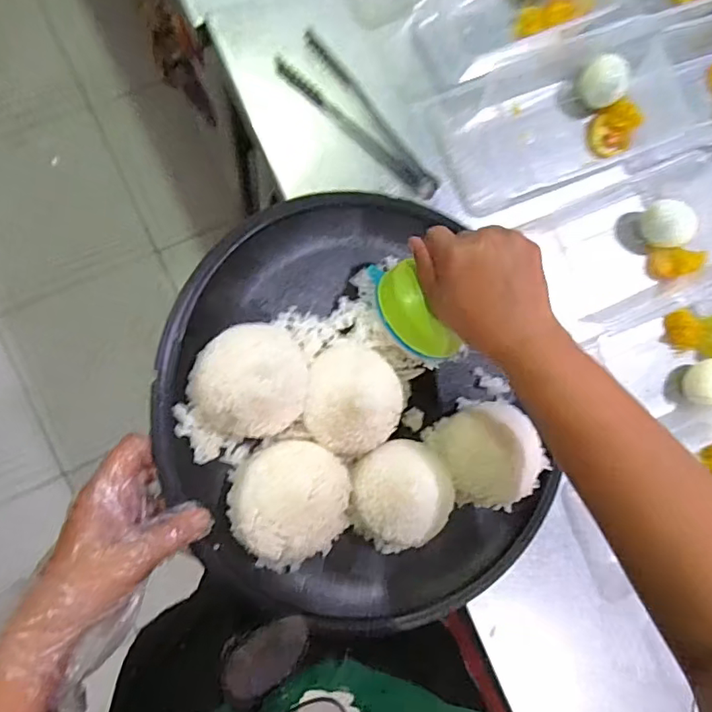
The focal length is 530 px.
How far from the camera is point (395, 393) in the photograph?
1.324 feet

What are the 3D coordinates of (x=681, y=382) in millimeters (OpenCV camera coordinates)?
(313, 25, 506)

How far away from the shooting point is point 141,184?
4.464 ft

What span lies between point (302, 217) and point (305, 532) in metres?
0.249

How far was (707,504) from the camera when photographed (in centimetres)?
27.3

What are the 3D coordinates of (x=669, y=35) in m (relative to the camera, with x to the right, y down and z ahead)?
(0.289, -0.296, 0.486)

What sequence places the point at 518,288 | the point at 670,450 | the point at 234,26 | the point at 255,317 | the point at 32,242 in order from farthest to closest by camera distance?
the point at 32,242, the point at 234,26, the point at 255,317, the point at 518,288, the point at 670,450

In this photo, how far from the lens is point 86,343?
1.359 m

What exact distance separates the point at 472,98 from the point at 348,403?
1.069 ft

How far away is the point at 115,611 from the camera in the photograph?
302 mm

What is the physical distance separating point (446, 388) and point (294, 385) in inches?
5.99

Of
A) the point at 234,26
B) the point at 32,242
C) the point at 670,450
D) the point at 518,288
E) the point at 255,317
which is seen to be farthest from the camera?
the point at 32,242

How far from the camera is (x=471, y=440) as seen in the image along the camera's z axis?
42.5 centimetres

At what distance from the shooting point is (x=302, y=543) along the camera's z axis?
36.8 cm

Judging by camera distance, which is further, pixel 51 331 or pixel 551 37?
pixel 51 331

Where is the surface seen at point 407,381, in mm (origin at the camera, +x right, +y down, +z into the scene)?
(44, 21, 442)

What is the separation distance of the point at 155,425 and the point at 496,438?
253mm

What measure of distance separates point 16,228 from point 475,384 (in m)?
1.218

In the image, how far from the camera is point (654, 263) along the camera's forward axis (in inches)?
20.44

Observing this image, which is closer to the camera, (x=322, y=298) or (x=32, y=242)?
(x=322, y=298)

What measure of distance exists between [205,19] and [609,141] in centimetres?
40.1

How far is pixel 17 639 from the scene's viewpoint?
0.279m

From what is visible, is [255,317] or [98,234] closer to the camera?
[255,317]
